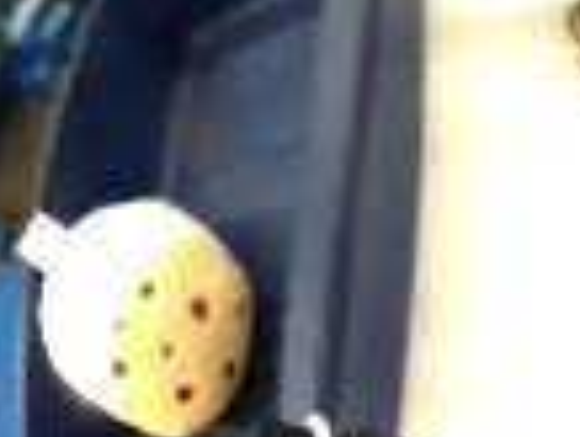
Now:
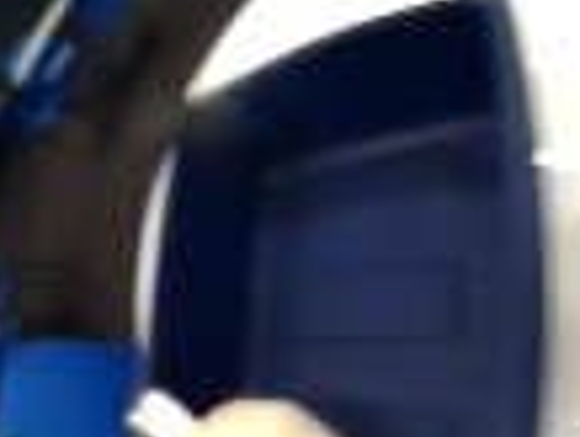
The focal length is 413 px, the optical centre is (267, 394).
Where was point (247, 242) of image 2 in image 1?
[164, 95]
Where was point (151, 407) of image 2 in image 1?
[36, 230]
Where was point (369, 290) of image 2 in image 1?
[271, 108]
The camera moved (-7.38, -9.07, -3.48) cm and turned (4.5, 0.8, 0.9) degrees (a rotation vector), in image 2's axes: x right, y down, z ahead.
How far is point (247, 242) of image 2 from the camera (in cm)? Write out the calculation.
In image 1: (164, 95)
Lens distortion: too large to triangulate
Depth ~ 33.5 cm
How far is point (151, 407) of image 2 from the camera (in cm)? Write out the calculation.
In image 1: (36, 230)
Lens distortion: too large to triangulate
Depth ~ 26.8 cm
